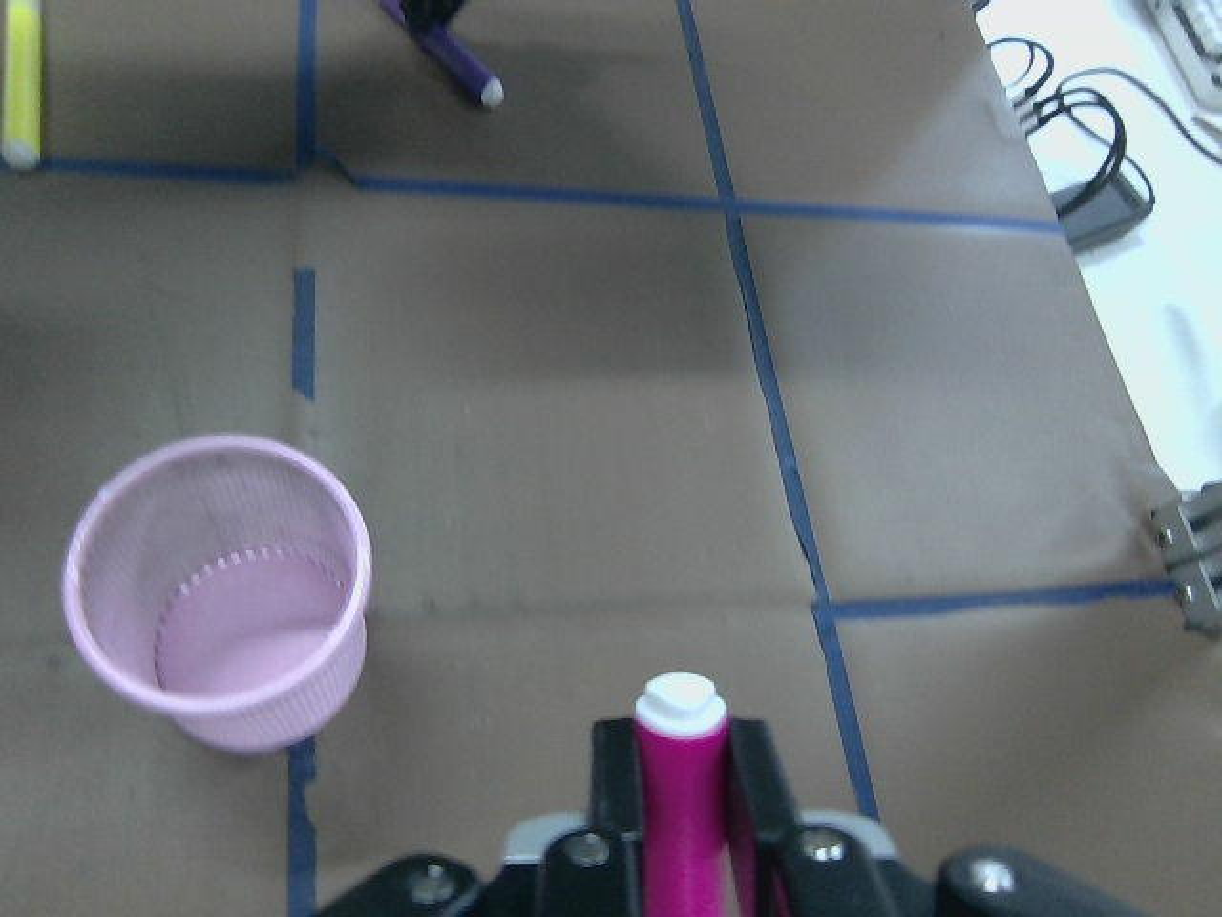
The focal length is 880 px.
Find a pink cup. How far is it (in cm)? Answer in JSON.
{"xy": [218, 562], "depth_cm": 36.3}
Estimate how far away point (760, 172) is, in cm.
54.6
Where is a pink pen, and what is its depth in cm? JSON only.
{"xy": [680, 711], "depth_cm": 14.3}
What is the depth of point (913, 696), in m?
0.418
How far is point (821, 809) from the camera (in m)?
0.385
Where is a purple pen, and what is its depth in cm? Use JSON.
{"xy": [482, 85], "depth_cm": 50.9}
